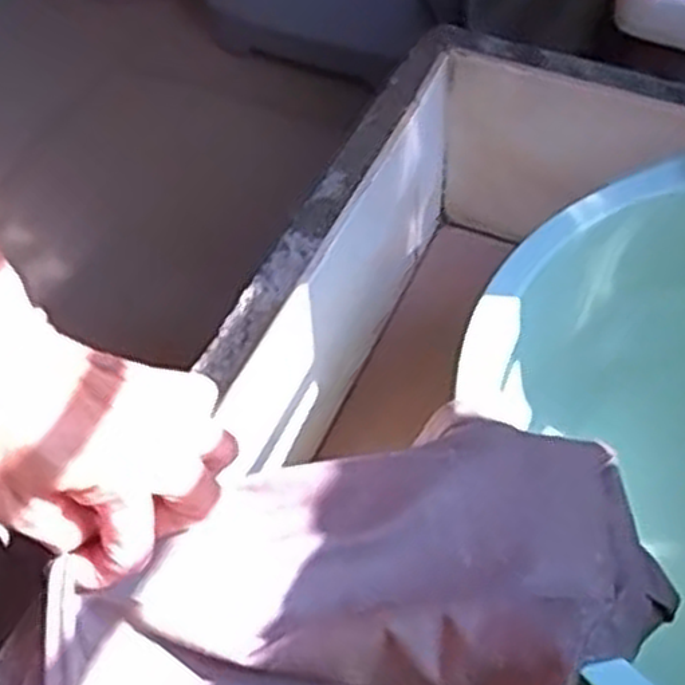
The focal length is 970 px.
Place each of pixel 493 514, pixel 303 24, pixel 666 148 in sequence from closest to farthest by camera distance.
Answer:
pixel 493 514, pixel 666 148, pixel 303 24

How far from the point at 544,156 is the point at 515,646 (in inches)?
17.80

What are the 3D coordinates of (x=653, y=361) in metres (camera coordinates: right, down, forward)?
(0.252, 0.014, 0.786)

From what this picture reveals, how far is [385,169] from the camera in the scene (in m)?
0.680

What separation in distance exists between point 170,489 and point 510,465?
175 millimetres

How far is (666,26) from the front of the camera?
28.85 inches

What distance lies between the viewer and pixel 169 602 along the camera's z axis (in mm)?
445

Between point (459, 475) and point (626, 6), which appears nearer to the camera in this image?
point (459, 475)

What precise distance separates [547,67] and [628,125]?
0.253 ft

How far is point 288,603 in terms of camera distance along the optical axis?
0.459m

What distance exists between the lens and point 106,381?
1.359 ft

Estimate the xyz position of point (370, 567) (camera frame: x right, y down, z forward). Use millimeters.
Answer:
(13, 104, 465)

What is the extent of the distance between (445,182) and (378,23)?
2.702 ft

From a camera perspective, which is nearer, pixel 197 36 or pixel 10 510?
pixel 10 510

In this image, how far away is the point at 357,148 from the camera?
667 mm

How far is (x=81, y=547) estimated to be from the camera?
0.430 metres

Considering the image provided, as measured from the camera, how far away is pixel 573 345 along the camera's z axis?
2.656ft

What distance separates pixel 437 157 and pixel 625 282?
18.0 centimetres

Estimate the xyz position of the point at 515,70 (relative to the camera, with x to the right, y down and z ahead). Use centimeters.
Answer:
(13.3, -21.0, 72.8)

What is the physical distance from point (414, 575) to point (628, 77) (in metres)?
0.439

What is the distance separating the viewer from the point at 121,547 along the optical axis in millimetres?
419

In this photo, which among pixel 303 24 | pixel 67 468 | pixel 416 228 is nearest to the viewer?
pixel 67 468

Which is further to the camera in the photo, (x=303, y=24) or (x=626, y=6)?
(x=303, y=24)
